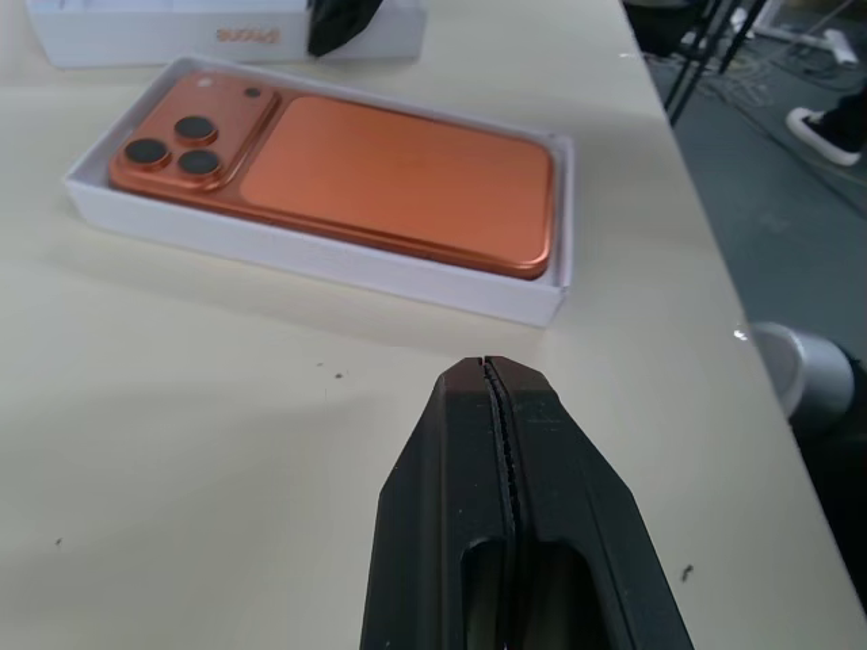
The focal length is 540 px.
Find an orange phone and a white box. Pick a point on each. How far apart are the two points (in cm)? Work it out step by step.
Orange phone: pixel (239, 148), depth ≈ 18.8 cm
White box: pixel (524, 301), depth ≈ 17.9 cm
Difference across the image ≈ 11.4 cm
Depth difference = 18.8 − 17.9 = 0.9 cm
Distance = √(difference across the image² + depth difference²) = √(11.4² + 0.9²) = 11.4 cm
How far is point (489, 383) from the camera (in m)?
0.081
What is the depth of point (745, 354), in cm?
20.1
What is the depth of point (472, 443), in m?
0.067
